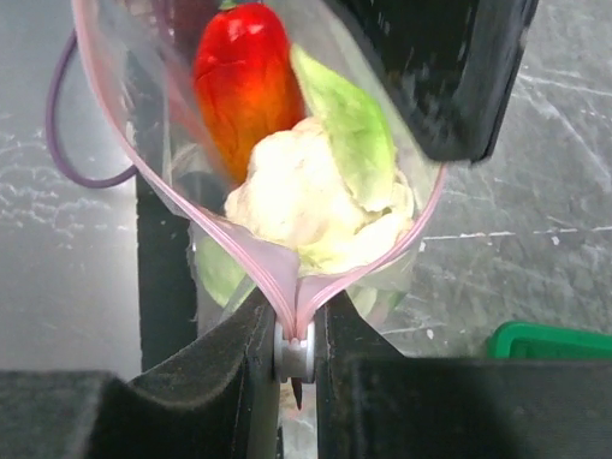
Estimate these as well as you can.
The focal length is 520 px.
Weighing point (82, 242) against the zipper located at (285, 296) for camera distance, the nearer is the zipper located at (285, 296).
As for point (254, 320) and point (47, 353), the farther away is point (47, 353).
The zipper located at (285, 296) and point (598, 297) sit about 43 cm from each other.
The range from the camera to point (201, 309) is 46 cm.
The vector from point (593, 269) to point (605, 165) has a length of 10 cm.
The camera sees point (598, 297) at a depth of 46 cm.
Point (605, 165) sits 47 cm from the camera.
